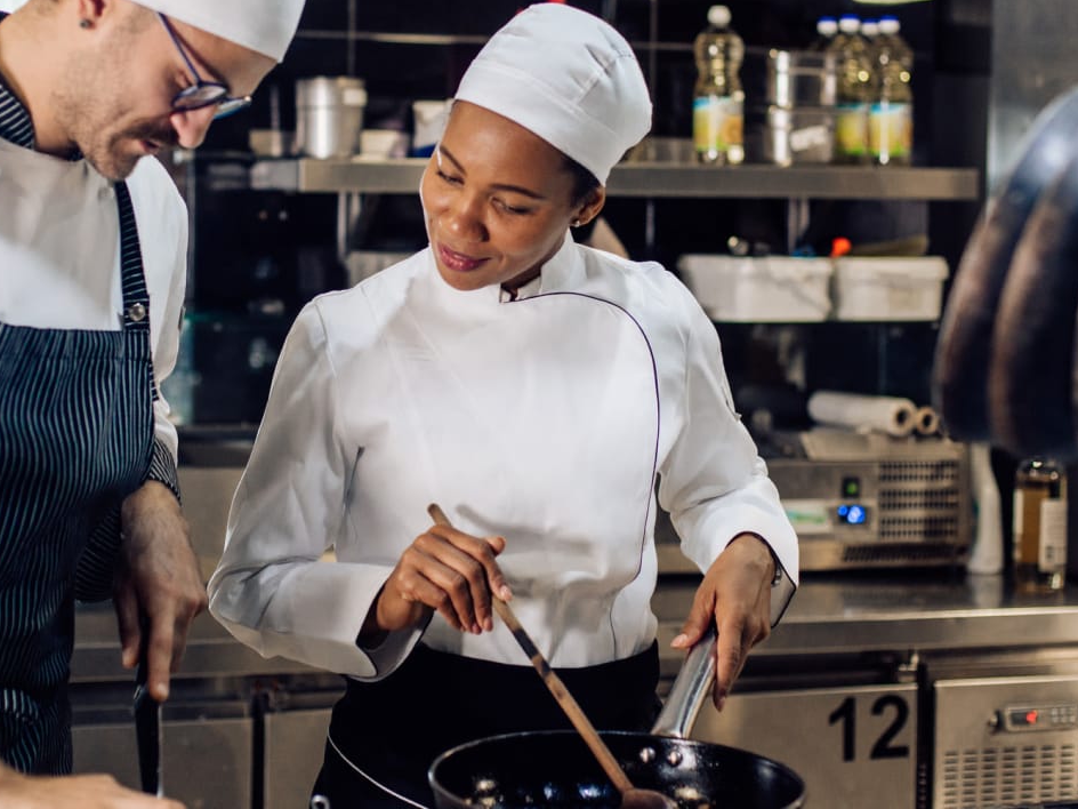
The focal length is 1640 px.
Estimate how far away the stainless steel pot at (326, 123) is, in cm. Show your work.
Endpoints: (327, 76), (327, 159)
Real size: about 17.4 cm
Size in the image = 159 - 76 = 83 px
Distance from the camera = focal length * real size / size in the image = 1640 * 17.4 / 83 = 343.8 cm
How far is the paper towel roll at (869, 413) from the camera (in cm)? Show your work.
Endpoints: (807, 405), (918, 420)
Real size: about 24.5 cm
Size in the image = sqrt((918 - 807)^2 + (420 - 405)^2) = 112 px
Distance from the camera = focal length * real size / size in the image = 1640 * 24.5 / 112 = 358.8 cm
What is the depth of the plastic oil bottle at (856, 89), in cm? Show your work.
Endpoints: (851, 16), (858, 163)
Real size: about 34.9 cm
Size in the image = sqrt((858 - 851)^2 + (163 - 16)^2) = 147 px
Distance from the camera = focal length * real size / size in the image = 1640 * 34.9 / 147 = 389.4 cm
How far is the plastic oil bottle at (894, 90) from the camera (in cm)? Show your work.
Endpoints: (892, 17), (891, 163)
Real size: about 33.1 cm
Size in the image = sqrt((892 - 891)^2 + (163 - 17)^2) = 146 px
Distance from the camera = focal length * real size / size in the image = 1640 * 33.1 / 146 = 371.8 cm
